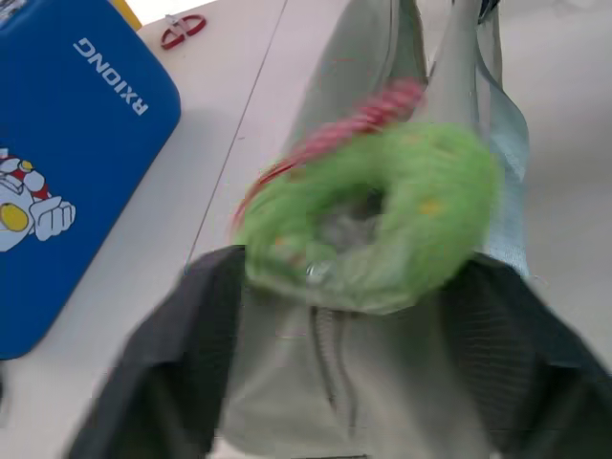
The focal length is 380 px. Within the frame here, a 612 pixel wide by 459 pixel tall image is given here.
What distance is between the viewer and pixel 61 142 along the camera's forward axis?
1.186 feet

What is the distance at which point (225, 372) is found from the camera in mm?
77

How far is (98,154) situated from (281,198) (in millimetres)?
371

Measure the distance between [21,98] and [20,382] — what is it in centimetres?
26.1

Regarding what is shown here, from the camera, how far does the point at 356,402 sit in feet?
0.31

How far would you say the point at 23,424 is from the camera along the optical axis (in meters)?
0.32

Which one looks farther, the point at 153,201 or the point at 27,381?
the point at 153,201

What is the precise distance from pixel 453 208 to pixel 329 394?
5.8 cm

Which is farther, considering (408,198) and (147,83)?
(147,83)

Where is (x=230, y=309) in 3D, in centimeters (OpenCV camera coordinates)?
(-1.7, 1.8, 8.5)

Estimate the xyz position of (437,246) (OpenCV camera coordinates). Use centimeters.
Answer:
(2.6, 0.3, 7.4)

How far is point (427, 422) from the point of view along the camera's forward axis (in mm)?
85

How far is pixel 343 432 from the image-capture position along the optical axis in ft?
0.33

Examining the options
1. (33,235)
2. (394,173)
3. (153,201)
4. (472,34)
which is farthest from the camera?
(153,201)

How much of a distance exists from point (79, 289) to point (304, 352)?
1.216ft

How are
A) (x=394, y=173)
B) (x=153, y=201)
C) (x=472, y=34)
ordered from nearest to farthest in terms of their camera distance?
1. (x=394, y=173)
2. (x=472, y=34)
3. (x=153, y=201)

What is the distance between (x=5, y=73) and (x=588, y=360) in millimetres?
426

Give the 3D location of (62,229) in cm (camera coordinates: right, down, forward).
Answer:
(-24.1, -0.1, 36.9)

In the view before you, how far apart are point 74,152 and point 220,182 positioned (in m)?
0.15

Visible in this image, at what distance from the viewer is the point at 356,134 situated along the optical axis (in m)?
0.10

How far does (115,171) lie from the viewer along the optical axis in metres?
0.41

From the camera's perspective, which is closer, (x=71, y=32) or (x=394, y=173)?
(x=394, y=173)

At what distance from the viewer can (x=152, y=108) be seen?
0.45 meters
